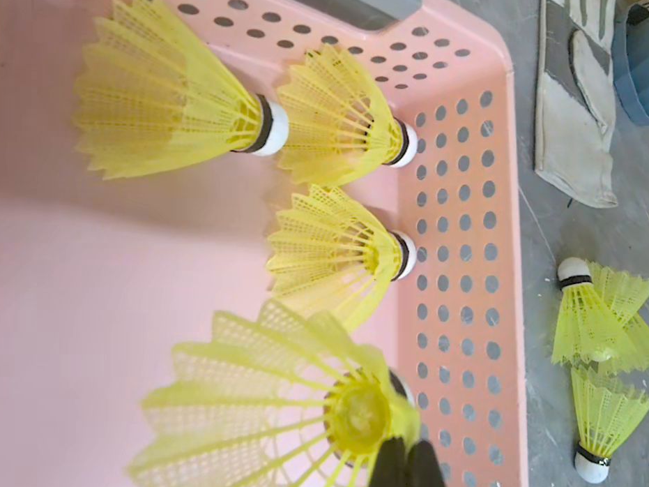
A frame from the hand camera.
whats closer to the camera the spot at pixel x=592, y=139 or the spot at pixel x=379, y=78 the spot at pixel x=379, y=78
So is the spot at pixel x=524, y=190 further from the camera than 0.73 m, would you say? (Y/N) N
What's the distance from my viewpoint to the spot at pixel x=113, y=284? 0.200 m
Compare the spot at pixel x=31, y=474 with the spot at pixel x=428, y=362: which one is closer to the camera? the spot at pixel x=31, y=474
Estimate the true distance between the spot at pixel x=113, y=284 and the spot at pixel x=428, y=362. 0.157 m
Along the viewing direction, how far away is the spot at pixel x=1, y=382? 0.182 m
